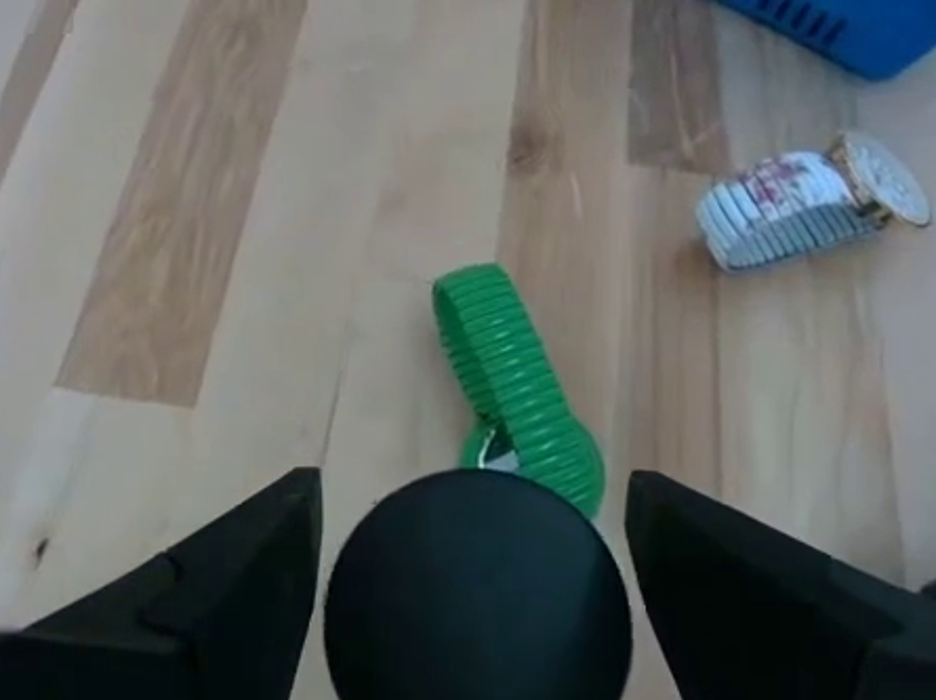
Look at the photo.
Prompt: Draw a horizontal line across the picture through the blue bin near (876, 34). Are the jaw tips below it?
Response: Yes.

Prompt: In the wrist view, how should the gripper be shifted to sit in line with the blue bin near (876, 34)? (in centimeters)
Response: 15.9 cm to the right and 8.8 cm up in the tool frame.

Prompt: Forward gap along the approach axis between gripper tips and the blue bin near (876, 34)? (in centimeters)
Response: Still 18.1 cm.

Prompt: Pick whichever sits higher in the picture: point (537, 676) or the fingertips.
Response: In the picture, the fingertips appear higher than point (537, 676).

